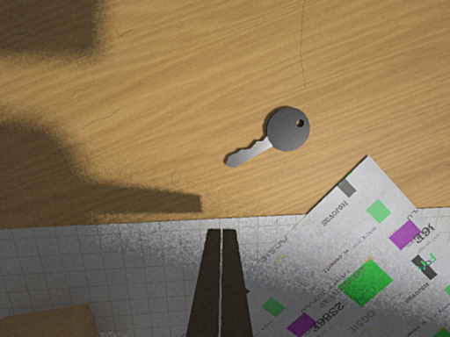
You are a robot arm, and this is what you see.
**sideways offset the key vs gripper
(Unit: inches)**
1.1 to the right

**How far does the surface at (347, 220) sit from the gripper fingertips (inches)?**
3.0

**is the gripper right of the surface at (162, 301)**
Yes.

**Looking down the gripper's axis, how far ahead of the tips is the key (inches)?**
1.2

